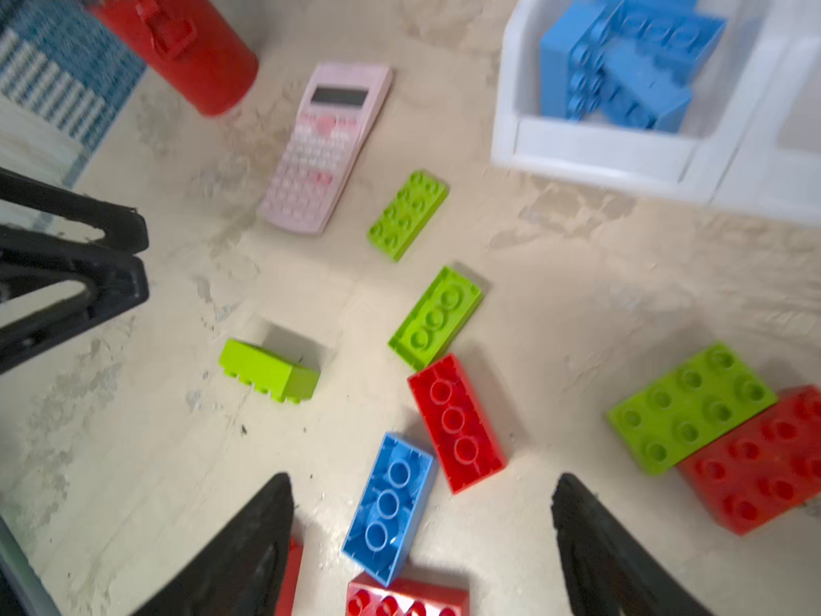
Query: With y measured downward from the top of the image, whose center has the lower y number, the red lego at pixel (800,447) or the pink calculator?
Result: the pink calculator
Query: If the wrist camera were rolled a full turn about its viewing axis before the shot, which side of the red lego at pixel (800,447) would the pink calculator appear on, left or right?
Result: left
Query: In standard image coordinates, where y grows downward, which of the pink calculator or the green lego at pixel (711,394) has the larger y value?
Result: the green lego
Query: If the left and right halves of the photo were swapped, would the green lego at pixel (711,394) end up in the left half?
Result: yes
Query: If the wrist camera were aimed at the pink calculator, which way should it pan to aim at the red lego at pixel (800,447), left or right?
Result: right
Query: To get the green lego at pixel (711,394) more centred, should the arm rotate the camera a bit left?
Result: no
